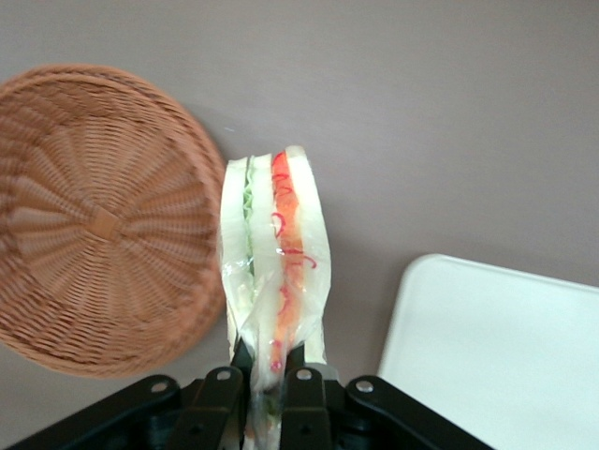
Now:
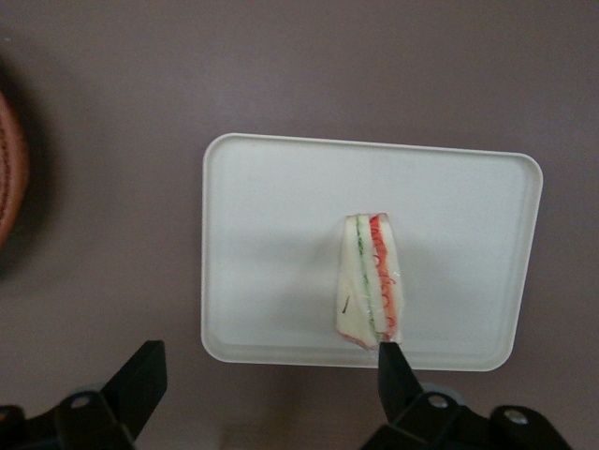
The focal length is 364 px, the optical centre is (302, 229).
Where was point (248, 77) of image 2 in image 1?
[464, 196]
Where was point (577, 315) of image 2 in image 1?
out of view
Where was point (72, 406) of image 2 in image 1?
on the gripper
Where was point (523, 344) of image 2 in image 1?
out of view
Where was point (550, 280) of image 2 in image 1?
out of view
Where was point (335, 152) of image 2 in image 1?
[541, 286]
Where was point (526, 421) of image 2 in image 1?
on the gripper
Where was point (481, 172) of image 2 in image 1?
out of view
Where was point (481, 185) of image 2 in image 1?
out of view
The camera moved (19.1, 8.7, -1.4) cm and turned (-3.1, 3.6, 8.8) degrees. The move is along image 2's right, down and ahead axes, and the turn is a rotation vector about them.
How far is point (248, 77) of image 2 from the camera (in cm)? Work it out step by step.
Match in image 1: (464, 196)
Lens distortion: small
With the camera's turn undone = (464, 196) rotated by (3.1, -3.6, -8.8) degrees = (430, 155)
Parallax in x = 430 − 248 = 182 px
Pixels from centre = 430 − 302 = 128 px
Depth = (focal length × move right − pixels from centre × move ahead) / parallax = (364 × 19.1 − 128 × (-1.4)) / 182 = (6952.4 − (-179.2)) / 182 = 7131.6 / 182 = 39.2 cm
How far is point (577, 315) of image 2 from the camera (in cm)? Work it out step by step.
Match in image 1: out of view, so can't triangulate
Depth ≈ 44.9 cm
